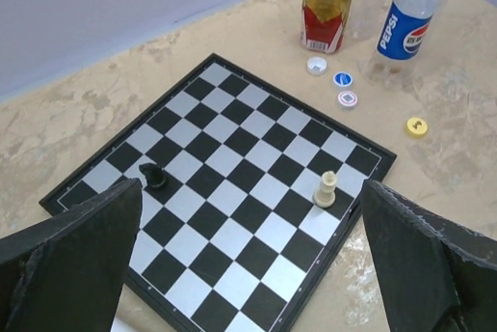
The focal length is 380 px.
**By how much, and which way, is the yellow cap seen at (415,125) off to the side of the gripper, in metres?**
0.215 m to the right

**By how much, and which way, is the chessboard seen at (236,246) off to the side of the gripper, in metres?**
0.029 m to the left

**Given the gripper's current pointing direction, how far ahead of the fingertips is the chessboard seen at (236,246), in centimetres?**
approximately 9.5 cm

